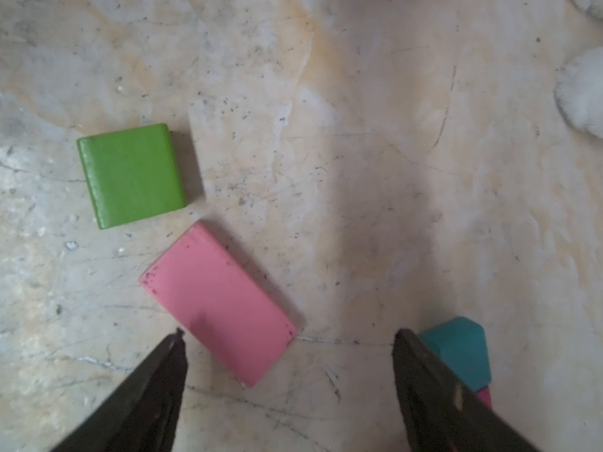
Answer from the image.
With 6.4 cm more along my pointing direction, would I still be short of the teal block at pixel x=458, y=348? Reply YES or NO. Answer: NO.
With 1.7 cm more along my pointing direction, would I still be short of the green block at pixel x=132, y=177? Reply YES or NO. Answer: YES.
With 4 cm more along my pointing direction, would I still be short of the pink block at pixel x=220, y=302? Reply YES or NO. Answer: NO.
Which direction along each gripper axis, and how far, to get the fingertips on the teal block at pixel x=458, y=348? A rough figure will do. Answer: Right by 9 cm, down by 4 cm, forward by 3 cm.
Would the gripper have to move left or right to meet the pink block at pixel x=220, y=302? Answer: Left.
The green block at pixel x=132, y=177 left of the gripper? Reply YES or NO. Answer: YES.
